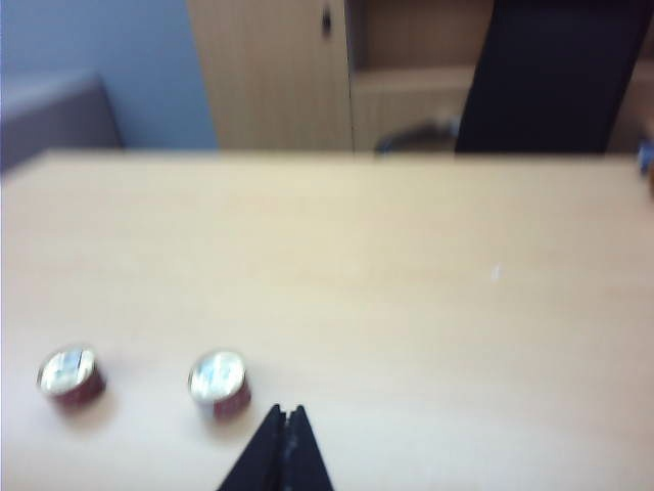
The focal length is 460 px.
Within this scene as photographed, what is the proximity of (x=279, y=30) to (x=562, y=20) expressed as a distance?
836 mm

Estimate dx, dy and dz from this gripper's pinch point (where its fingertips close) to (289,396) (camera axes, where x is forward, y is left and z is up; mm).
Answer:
(366, 34, -114)

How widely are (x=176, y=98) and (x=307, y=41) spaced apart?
964 mm

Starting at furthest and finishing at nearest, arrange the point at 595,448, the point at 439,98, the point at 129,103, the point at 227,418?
1. the point at 129,103
2. the point at 439,98
3. the point at 227,418
4. the point at 595,448

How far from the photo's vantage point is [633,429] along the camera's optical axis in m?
0.406

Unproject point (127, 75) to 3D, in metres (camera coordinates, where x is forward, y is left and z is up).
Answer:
(2.191, 0.964, 0.791)

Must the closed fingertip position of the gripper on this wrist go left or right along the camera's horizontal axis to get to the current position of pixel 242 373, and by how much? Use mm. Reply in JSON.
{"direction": "left", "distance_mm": 77}

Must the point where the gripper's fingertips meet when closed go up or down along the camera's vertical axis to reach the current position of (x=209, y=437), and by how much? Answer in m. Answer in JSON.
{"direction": "down", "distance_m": 0.141}

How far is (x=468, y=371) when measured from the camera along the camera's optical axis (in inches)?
18.58

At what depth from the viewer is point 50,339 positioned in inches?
22.01

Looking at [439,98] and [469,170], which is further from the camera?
[439,98]

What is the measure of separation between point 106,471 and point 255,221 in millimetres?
430

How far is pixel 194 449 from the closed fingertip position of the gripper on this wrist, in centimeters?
37.6

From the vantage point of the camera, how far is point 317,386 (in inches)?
18.53

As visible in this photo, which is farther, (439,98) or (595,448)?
(439,98)

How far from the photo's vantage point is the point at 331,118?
162.7 cm

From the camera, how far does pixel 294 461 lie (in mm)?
82

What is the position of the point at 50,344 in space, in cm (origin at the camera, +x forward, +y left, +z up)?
(55.0, 33.3, -11.8)

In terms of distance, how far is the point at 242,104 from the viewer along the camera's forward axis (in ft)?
5.485

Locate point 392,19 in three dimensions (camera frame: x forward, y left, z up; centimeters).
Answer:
(170.6, -21.9, 81.8)

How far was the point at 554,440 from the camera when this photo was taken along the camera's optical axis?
404 millimetres

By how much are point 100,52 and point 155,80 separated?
0.897ft

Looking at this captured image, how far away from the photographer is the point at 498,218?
71.3cm

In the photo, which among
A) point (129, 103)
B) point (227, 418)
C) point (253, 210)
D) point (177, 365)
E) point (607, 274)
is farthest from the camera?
point (129, 103)

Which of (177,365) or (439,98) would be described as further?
(439,98)

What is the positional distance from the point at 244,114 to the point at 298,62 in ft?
0.926

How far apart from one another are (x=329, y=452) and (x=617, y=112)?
112.5 centimetres
